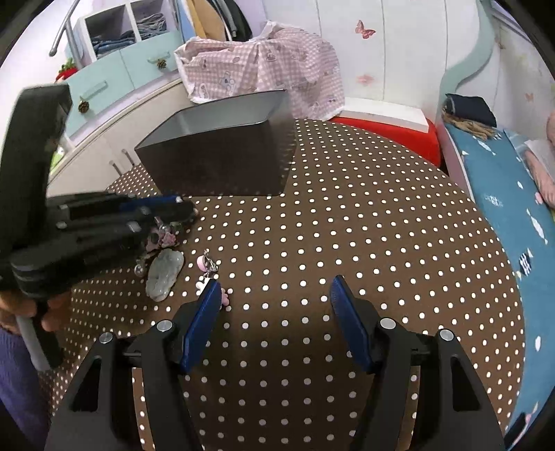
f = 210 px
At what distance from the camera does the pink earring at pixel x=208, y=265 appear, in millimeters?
Depth: 146 millimeters.

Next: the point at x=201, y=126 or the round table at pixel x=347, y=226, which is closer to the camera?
That's the round table at pixel x=347, y=226.

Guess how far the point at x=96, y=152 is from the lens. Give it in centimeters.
56.4 centimeters from the camera.

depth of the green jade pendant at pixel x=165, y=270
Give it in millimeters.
The depth is 149 millimeters.

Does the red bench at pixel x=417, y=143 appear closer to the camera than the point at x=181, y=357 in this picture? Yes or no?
no

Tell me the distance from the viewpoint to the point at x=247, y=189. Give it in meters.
About 0.188 meters.

